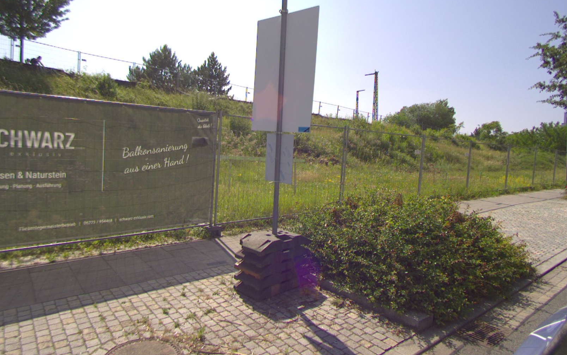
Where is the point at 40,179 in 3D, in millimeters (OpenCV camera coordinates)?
(-2859, 22, 3945)

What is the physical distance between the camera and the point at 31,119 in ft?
12.7

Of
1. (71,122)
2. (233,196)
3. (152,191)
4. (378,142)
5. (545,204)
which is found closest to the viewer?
(71,122)

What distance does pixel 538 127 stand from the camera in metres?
74.0

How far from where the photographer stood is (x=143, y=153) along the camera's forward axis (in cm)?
477

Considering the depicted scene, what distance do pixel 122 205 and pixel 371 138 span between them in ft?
84.0

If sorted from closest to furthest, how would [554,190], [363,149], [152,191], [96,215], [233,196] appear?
[96,215]
[152,191]
[233,196]
[554,190]
[363,149]

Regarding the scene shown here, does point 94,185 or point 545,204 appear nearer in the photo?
point 94,185

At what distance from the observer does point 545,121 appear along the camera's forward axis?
7302cm

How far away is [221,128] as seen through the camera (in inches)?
222

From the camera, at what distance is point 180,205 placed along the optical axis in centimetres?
536

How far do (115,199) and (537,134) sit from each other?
8932cm

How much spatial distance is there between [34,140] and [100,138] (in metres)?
0.73

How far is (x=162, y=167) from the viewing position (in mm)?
5005

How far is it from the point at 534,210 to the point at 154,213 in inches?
403

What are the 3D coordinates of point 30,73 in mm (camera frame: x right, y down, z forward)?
(-14439, -5691, 18839)

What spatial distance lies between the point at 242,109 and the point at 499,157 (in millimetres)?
33982

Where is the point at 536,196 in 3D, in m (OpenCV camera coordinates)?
(9.68, 0.67, 14.18)

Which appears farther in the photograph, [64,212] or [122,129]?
[122,129]

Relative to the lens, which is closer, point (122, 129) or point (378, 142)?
point (122, 129)

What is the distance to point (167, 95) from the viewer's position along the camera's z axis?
24.2 meters

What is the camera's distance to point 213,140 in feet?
18.3

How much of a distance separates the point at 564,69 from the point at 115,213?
56.9ft
